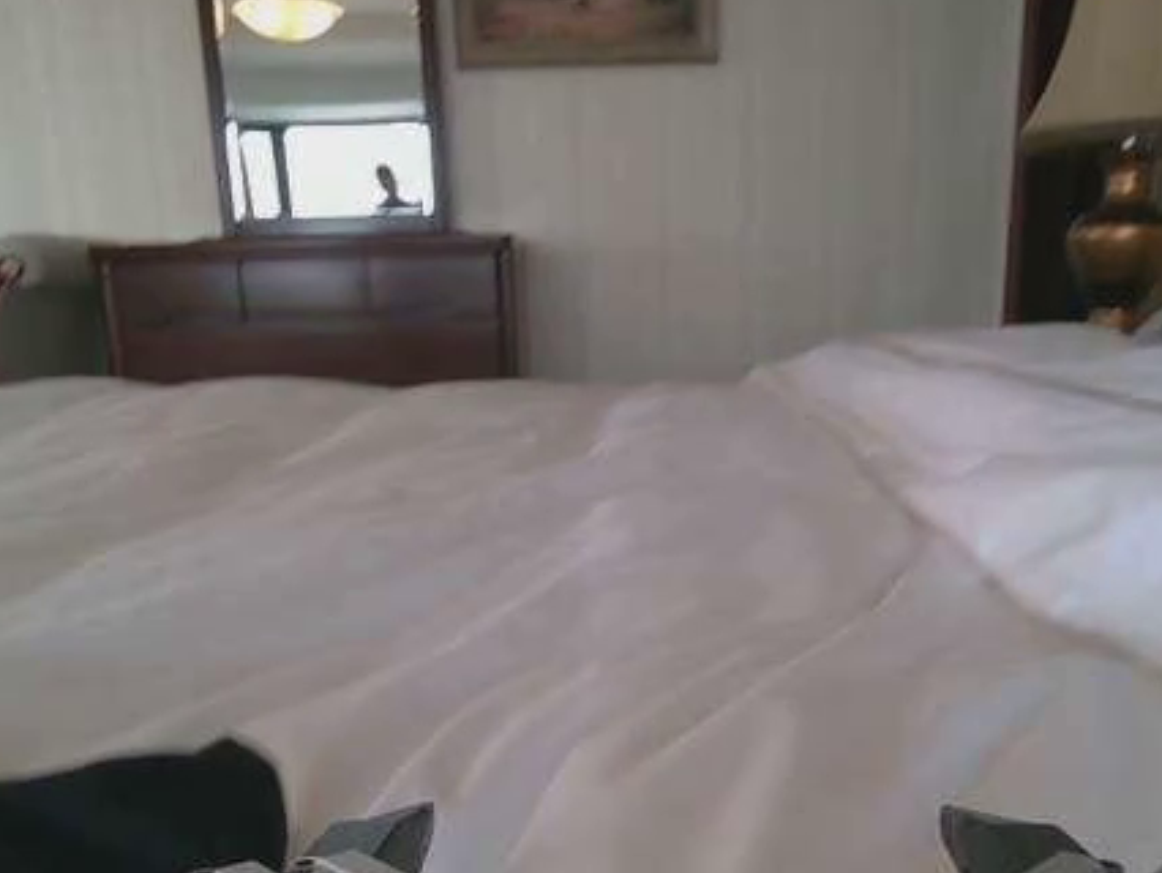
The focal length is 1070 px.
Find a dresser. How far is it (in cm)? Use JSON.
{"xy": [388, 312], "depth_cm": 297.1}
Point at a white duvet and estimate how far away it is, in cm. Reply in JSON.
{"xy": [686, 642], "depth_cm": 47.0}
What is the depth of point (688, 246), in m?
3.426
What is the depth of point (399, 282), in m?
2.949
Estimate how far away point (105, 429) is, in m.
1.087
